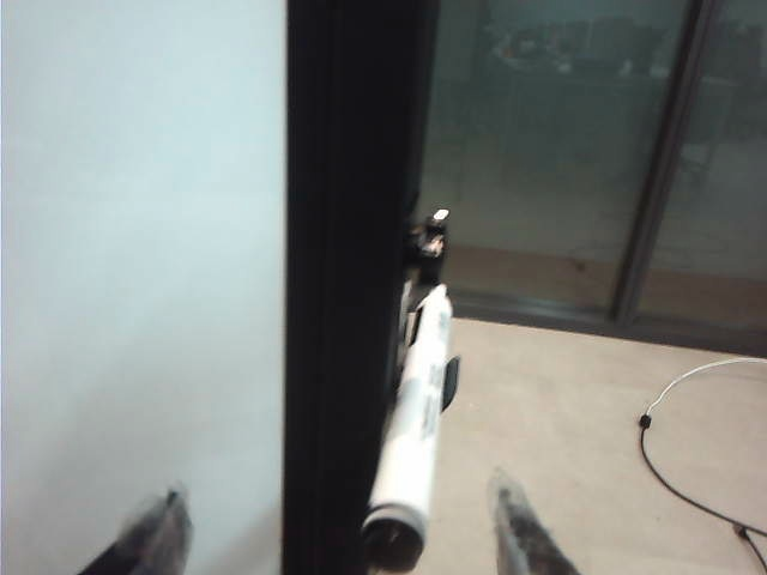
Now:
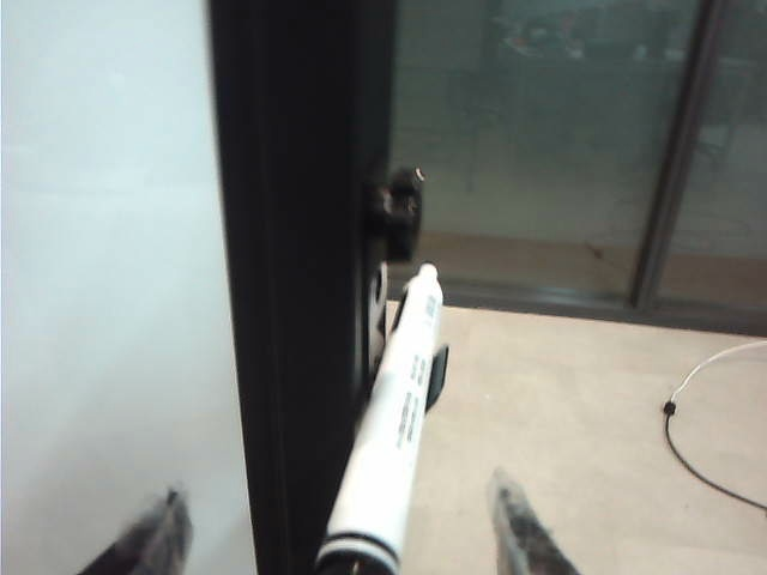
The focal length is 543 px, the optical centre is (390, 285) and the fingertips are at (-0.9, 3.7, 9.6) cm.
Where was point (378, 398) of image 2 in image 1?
[404, 400]
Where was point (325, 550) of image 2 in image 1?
[369, 519]
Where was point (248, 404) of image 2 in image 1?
[292, 400]
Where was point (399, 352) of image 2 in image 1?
[419, 361]
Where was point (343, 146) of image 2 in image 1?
[392, 197]
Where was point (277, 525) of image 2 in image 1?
[305, 512]
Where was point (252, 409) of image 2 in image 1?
[295, 404]
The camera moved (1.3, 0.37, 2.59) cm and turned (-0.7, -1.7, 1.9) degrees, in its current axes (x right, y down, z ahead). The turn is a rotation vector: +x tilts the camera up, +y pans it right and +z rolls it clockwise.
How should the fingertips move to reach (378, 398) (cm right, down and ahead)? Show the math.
In image 1: (404, 400)
Lens distortion: small
Corrected for the turn = (404, 400) rotated by (0.7, 1.7, -1.9) degrees = (424, 392)
Shift in x = 424 - 378 = 46 px
Pixels from centre = 424 - 390 = 34 px
Depth = (focal length * move right - pixels from centre * move ahead) / shift = (543 * 1.3 - 34 * 2.59) / 46 = (705.9 - 88.06) / 46 = 617.84 / 46 = 13.4 cm
Right of the camera = (x - centre x) * depth / focal length = (378 - 390) * 13.4 / 543 = -0.3 cm
Down from the camera = (y - centre y) * depth / focal length = (398 - 285) * 13.4 / 543 = 2.8 cm
From the fingertips = (right, down, depth) - fingertips = (-0.3, 2.8, 13.4) - (-0.9, 3.7, 9.6) = (0.6, -0.9, 3.8) cm
Would the fingertips close on that exact spot? no
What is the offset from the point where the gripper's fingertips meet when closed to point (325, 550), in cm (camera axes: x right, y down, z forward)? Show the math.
In image 1: (369, 519)
Lens distortion: small
Corrected for the turn = (369, 519) rotated by (0.7, 1.7, -1.9) degrees = (393, 511)
Shift in x = 393 - 325 = 68 px
Pixels from centre = 393 - 390 = 3 px
Depth = (focal length * move right - pixels from centre * move ahead) / shift = (543 * 1.3 - 3 * 2.59) / 68 = (705.9 - 7.77) / 68 = 698.13 / 68 = 10.3 cm
Right of the camera = (x - centre x) * depth / focal length = (325 - 390) * 10.3 / 543 = -1.2 cm
Down from the camera = (y - centre y) * depth / focal length = (550 - 285) * 10.3 / 543 = 5.0 cm
From the fingertips = (right, down, depth) - fingertips = (-1.2, 5.0, 10.3) - (-0.9, 3.7, 9.6) = (-0.3, 1.3, 0.7) cm
Would the fingertips close on that exact spot? maybe
